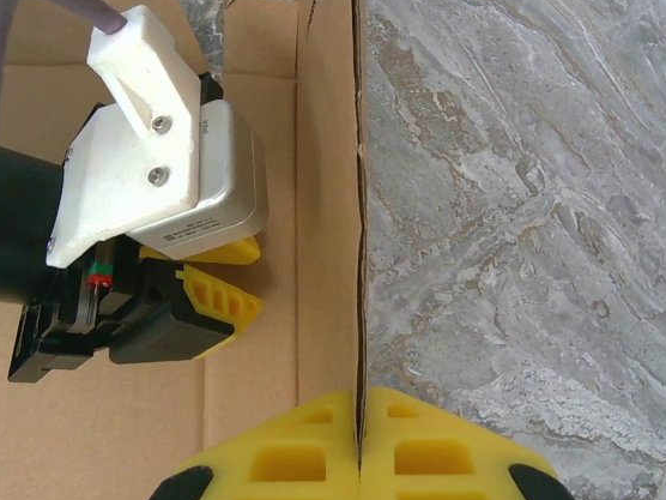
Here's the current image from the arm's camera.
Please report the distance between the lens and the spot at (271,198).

27.5 centimetres

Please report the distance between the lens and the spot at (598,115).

34.2 centimetres

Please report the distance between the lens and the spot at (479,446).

6.8 centimetres

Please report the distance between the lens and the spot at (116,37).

13.3 centimetres

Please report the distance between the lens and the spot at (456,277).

29.8 centimetres

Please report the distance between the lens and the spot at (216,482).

6.2 centimetres

